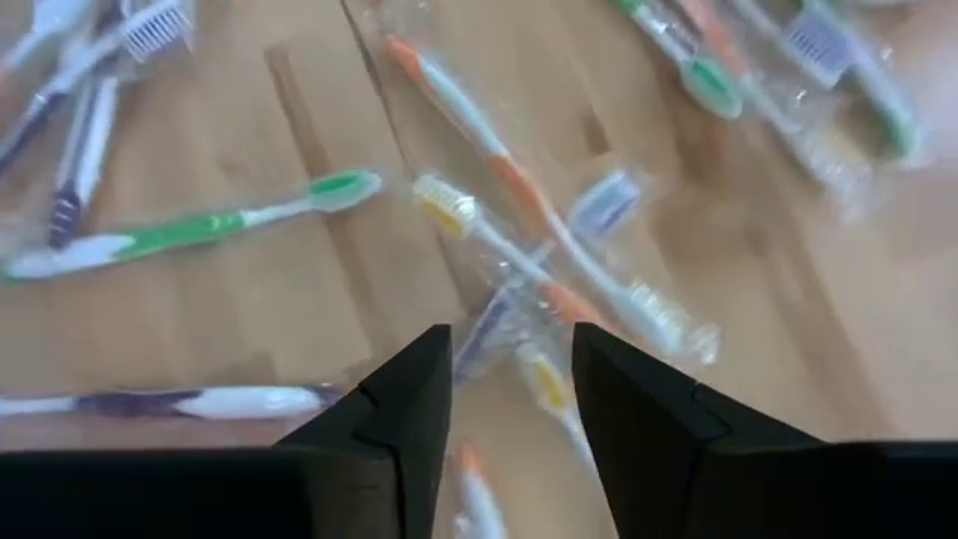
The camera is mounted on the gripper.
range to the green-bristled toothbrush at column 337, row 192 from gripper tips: 131 mm
